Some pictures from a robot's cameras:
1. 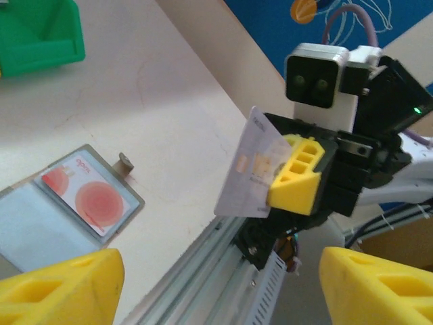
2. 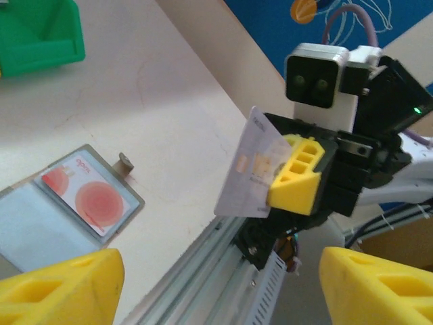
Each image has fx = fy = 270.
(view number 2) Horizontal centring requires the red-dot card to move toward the right.
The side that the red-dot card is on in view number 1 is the left.
